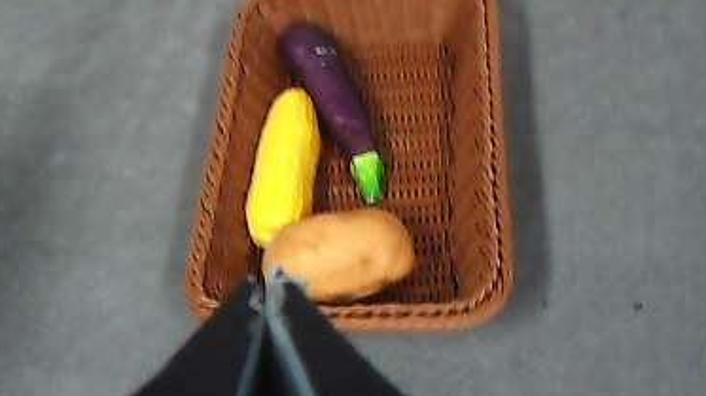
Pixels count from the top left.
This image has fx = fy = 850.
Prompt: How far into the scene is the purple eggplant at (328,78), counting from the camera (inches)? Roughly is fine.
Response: 24

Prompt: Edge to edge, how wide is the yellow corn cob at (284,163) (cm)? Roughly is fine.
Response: 4

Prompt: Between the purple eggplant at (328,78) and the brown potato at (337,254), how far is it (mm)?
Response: 151

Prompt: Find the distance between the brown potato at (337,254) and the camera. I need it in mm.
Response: 498

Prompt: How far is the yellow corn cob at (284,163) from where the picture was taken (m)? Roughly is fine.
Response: 0.56

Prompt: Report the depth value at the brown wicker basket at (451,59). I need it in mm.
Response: 635

